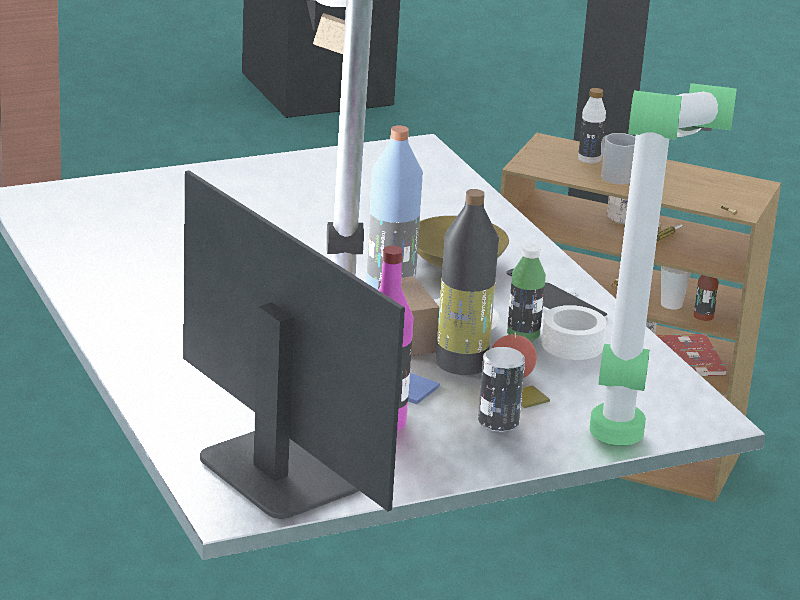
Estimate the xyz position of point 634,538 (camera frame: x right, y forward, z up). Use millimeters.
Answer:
(527, 4804, -535)

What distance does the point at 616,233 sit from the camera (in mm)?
4874

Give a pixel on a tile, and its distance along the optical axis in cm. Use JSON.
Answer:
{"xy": [532, 397], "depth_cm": 347.1}

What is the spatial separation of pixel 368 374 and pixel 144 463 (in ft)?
1.601

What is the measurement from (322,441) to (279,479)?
128mm

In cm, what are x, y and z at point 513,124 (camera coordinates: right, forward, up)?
(36.6, 690.7, 56.7)

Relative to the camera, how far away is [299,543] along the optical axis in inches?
185.53

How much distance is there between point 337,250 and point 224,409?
1.177ft

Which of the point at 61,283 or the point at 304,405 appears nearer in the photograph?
the point at 304,405

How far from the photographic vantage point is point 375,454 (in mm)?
3009

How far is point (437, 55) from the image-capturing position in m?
7.420

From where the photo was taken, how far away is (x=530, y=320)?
143.14 inches

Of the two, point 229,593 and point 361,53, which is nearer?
point 361,53

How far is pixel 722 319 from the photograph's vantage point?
15.859ft

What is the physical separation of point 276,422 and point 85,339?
55.6cm

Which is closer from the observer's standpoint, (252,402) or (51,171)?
(252,402)

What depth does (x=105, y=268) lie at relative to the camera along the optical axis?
12.485 ft

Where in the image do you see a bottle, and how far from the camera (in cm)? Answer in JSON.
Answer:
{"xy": [527, 294], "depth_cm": 361.2}

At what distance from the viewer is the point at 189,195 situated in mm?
3236
